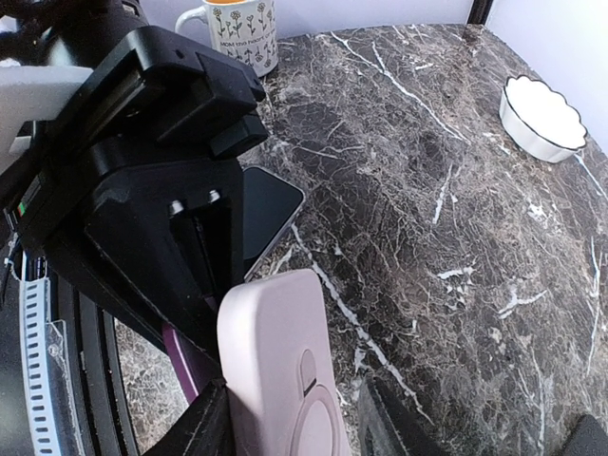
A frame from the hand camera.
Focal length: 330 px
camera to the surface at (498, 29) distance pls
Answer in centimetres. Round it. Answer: 51 cm
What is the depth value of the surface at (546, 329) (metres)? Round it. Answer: 0.24 m
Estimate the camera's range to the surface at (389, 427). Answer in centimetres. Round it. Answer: 7 cm
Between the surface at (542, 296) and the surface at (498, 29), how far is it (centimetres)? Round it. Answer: 58 cm
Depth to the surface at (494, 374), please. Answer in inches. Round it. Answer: 9 in
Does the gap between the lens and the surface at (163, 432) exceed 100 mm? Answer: Yep
